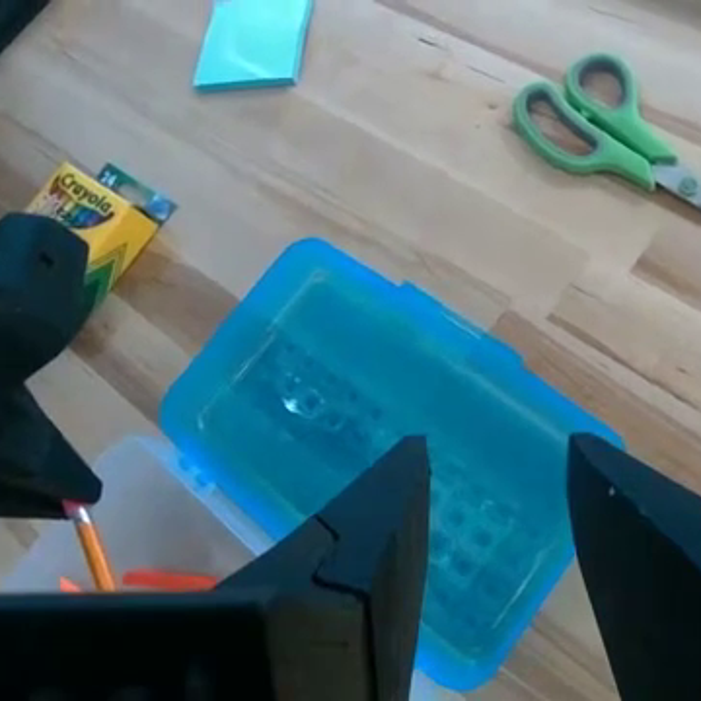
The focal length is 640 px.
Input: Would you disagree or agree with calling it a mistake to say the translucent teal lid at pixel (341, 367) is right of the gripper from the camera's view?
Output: Agree
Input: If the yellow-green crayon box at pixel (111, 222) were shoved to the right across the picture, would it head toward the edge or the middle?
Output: The middle
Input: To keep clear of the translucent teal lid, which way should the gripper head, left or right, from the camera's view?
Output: Right
